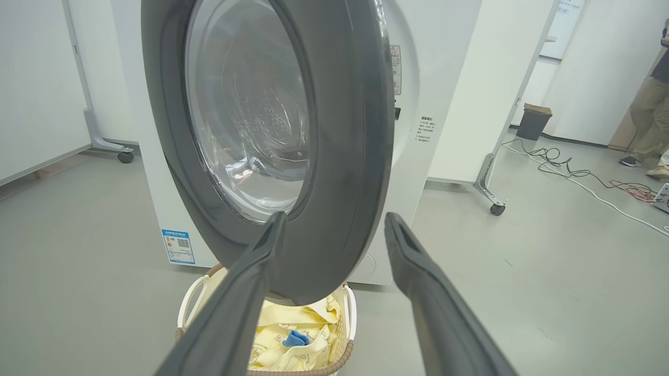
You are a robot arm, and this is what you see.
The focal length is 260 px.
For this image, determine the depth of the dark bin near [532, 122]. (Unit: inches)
109.2
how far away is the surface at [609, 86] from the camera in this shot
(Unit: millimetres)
2518
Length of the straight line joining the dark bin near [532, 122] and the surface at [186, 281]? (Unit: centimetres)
347.4
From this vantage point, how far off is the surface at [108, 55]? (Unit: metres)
1.023
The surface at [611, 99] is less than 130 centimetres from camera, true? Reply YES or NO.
NO
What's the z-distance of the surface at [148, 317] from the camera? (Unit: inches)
22.0
